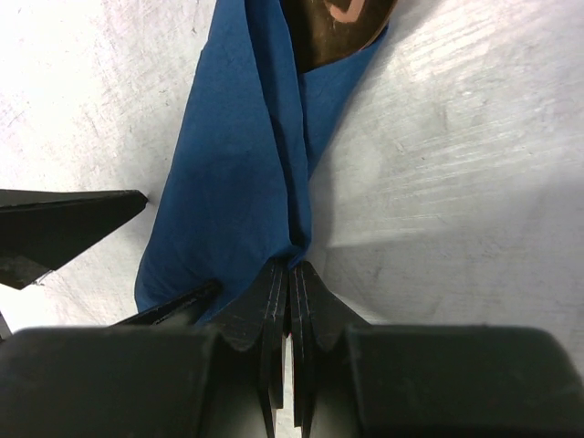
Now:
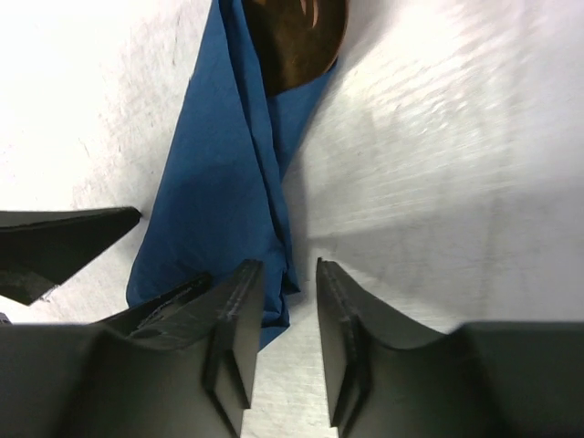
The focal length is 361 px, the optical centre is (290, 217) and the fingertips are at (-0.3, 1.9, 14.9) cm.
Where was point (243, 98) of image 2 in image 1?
[264, 73]
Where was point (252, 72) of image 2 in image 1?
[280, 42]
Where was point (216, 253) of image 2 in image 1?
[226, 258]
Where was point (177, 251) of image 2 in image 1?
[184, 253]
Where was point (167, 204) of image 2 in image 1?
[174, 198]
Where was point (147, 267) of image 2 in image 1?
[154, 267]
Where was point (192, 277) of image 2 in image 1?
[200, 285]
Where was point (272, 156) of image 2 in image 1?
[300, 147]
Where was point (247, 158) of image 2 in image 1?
[265, 148]
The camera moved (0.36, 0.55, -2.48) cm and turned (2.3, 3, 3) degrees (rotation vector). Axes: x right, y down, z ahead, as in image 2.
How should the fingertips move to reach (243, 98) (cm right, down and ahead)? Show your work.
Match in image 1: (264, 73)
Lens distortion: small
Corrected for the turn = (264, 73) rotated by (-2.3, -3, -3) degrees = (238, 91)
Disparity in y = 91 - 98 = -7 px, too small to triangulate
Depth by eye: about 14.7 cm
Right of the camera = (x - centre x) * depth / focal length = (243 - 290) * 14.7 / 361 = -1.9 cm
Down from the camera = (y - centre y) * depth / focal length = (98 - 217) * 14.7 / 361 = -4.8 cm
Offset = (right, down, depth) - fingertips = (-1.9, -4.8, 14.7) - (-0.3, 1.9, 14.9) = (-1.6, -6.7, -0.2) cm
Would closing now pinch that exact spot? no
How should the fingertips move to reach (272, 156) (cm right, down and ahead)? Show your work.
Match in image 1: (300, 147)
Lens distortion: small
Corrected for the turn = (300, 147) rotated by (-2.3, -3, -3) degrees = (278, 162)
Disparity in x = 278 - 272 = 6 px, too small to triangulate
Depth by eye: about 15.0 cm
Right of the camera = (x - centre x) * depth / focal length = (272 - 290) * 15.0 / 361 = -0.7 cm
Down from the camera = (y - centre y) * depth / focal length = (156 - 217) * 15.0 / 361 = -2.5 cm
Offset = (right, down, depth) - fingertips = (-0.7, -2.5, 15.0) - (-0.3, 1.9, 14.9) = (-0.4, -4.4, 0.1) cm
Would closing now pinch that exact spot? no
